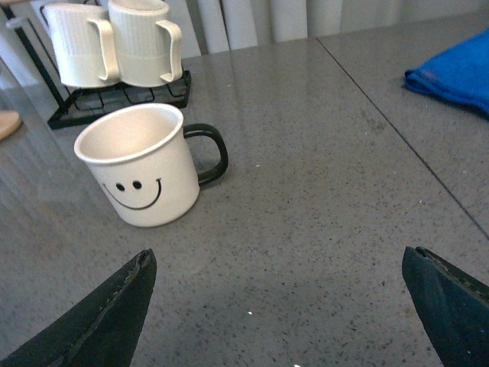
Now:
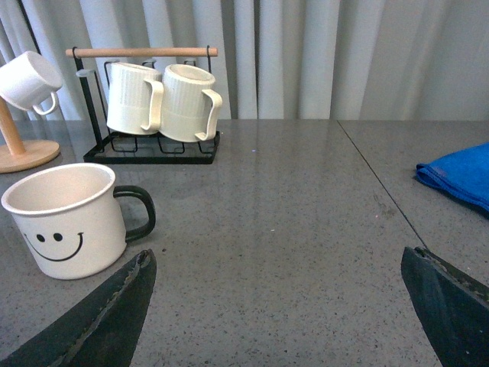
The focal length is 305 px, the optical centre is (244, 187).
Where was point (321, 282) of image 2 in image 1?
[313, 210]
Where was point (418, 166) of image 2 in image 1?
[406, 73]
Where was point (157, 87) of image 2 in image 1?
[103, 27]
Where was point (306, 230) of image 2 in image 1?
[292, 160]
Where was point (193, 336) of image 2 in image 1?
[188, 284]
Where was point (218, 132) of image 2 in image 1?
[187, 71]
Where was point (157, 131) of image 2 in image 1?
[119, 80]
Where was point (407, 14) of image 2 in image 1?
out of view
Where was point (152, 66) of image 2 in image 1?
[95, 3]
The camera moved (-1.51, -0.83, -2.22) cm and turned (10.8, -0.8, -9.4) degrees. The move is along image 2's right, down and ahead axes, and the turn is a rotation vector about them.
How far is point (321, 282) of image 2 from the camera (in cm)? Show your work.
Match in image 1: (313, 210)
Lens distortion: small
Without the rotation = (313, 210) rotated by (-10.8, 0.8, 9.4) degrees = (310, 281)
Parallax in x = 310 - 321 = -11 px
Pixels from centre = 310 - 244 = 66 px
Depth = (focal length * move right - pixels from centre * move ahead) / parallax = (305 * (-1.51) - 66 * (-2.22)) / (-11) = (-460.55 - (-146.52)) / (-11) = -314.03 / (-11) = 28.5 cm
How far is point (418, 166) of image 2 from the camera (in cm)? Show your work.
Match in image 1: (406, 73)
Lens distortion: small
Without the rotation = (406, 73) rotated by (-10.8, 0.8, 9.4) degrees = (416, 161)
Parallax in y = 161 - 166 = -5 px, too small to triangulate
Depth ≈ 46.6 cm
